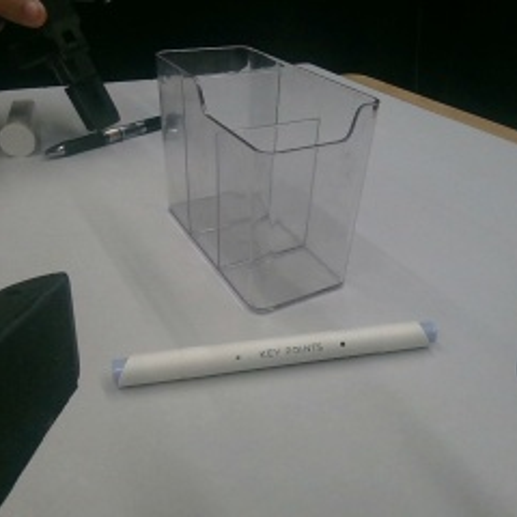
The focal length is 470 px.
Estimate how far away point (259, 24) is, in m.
1.150
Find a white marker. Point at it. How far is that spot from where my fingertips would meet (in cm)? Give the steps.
Where the fingertips would meet: pixel (285, 285), depth ≈ 11.2 cm
White marker: pixel (276, 352), depth ≈ 20.3 cm
Forward = object depth - fingertip depth = 20.3 - 11.2 = 9.1 cm
Right of the fingertips ≈ 0.4 cm
Down from the fingertips ≈ 3.4 cm
Total distance = √(forward² + right² + down²) = √(9.1² + 0.4² + 3.4²) = 9.7 cm
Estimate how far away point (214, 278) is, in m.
0.260
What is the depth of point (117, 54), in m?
0.980
